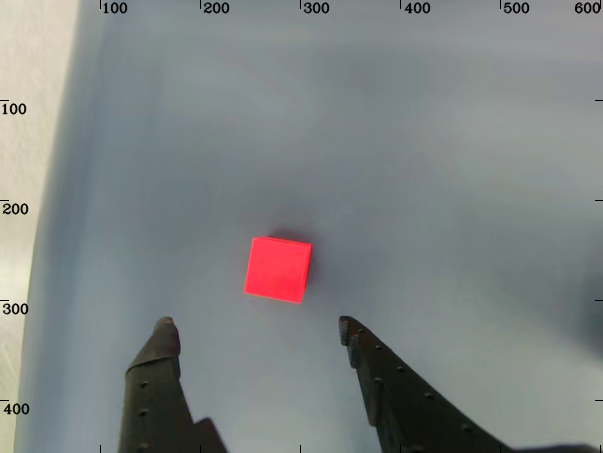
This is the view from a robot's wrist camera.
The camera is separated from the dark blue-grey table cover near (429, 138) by 0.180 meters.
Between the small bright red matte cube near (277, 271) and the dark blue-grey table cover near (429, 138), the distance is 0.145 meters.
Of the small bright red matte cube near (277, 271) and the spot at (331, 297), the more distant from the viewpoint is the spot at (331, 297).
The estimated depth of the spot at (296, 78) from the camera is 0.185 meters.
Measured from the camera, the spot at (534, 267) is 0.178 meters away.
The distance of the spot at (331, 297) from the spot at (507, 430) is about 0.166 meters.
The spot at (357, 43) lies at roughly 0.180 meters from the camera.
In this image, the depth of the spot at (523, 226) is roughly 0.176 meters.
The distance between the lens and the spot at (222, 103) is 0.192 meters.
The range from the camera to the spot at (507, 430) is 0.185 meters.
